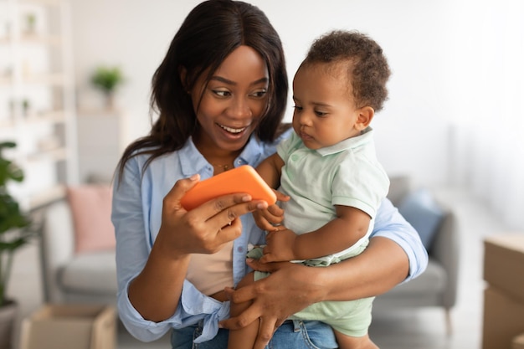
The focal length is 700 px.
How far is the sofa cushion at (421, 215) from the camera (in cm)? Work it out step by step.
Opposite edges: (407, 194), (435, 234)
True size ≈ 27.5 cm
Size in the image = √((435 − 407)² + (234 − 194)²) = 49 px
Distance = focal length × true size ÷ size in the image = 700 × 27.5 ÷ 49 = 392.9 cm
